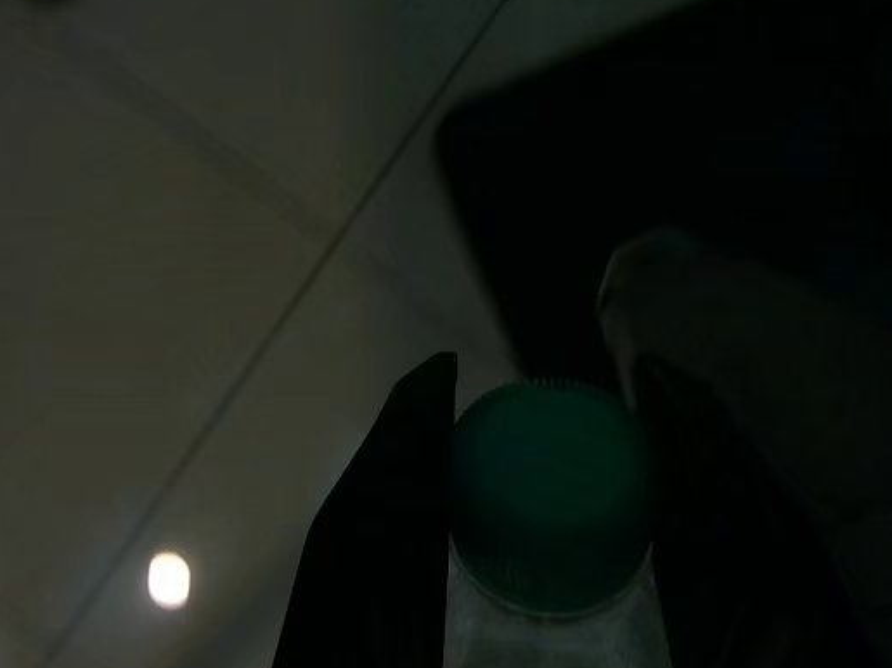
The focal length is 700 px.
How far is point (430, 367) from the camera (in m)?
0.10
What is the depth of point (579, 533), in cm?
8.3
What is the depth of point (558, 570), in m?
0.08
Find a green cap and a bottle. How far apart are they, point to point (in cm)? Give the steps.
Green cap: at (551, 509), depth ≈ 8.3 cm
Bottle: at (577, 461), depth ≈ 8.6 cm
Difference across the image ≈ 0.6 cm
Depth difference = 8.6 - 8.3 = 0.3 cm
Straight-line distance = √(difference across the image² + depth difference²) = √(0.6² + 0.3²) = 0.7 cm
